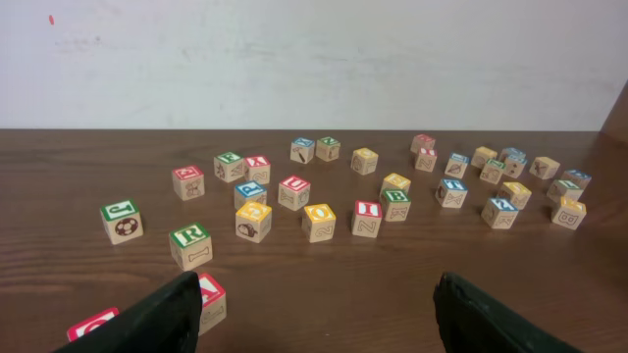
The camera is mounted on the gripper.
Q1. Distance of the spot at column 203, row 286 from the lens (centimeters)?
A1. 25.8

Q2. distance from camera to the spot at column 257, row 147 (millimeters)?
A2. 551

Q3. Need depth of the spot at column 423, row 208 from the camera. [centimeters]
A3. 44.9

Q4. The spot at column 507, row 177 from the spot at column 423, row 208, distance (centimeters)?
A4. 22.1

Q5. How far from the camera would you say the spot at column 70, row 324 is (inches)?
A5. 9.8

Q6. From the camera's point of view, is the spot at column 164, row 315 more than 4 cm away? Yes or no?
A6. yes

